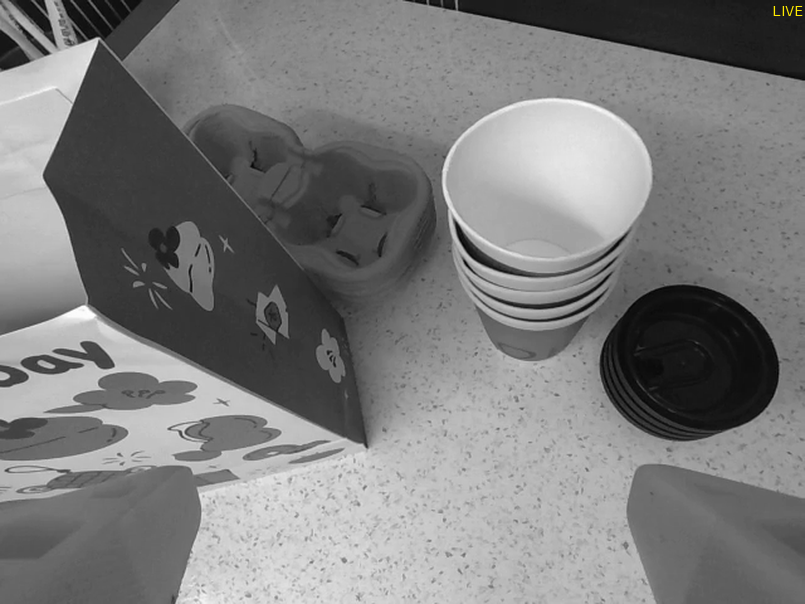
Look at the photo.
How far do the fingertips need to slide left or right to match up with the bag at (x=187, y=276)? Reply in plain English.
Probably 3.3 in to the left.
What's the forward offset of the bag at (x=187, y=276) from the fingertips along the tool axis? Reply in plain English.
4.2 in along the approach axis.
